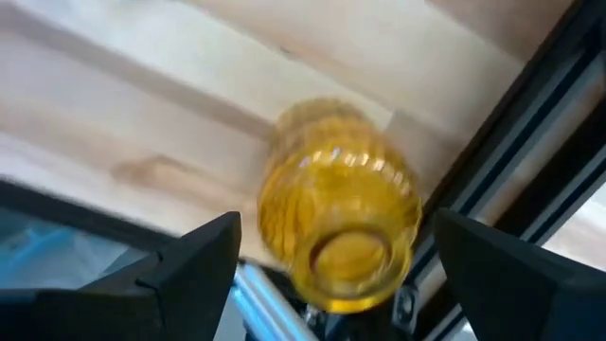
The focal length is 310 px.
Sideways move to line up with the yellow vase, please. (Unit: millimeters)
To be in line with the yellow vase, the fingertips should slide 2 millimeters left.
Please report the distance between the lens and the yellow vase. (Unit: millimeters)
As far as I can tell, the yellow vase is 90 millimeters from the camera.
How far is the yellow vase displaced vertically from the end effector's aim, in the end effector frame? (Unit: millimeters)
The vertical component of the yellow vase's offset from the gripper axis, in the wrist image, is 15 millimeters up.
